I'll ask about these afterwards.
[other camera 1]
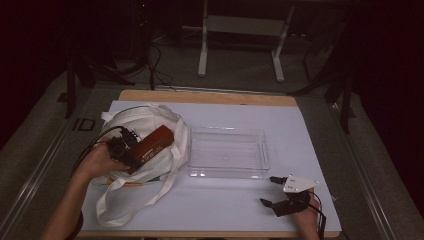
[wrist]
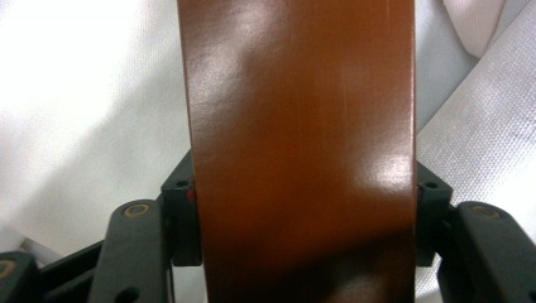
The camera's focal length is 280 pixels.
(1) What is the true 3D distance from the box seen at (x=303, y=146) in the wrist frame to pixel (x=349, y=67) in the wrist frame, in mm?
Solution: 21
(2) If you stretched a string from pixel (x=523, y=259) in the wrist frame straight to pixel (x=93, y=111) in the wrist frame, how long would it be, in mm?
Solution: 151
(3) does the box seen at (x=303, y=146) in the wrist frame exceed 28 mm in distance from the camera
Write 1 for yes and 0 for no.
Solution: 1
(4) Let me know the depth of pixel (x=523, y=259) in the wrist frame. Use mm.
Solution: 54
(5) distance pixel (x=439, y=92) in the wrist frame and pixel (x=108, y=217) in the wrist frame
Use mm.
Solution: 159
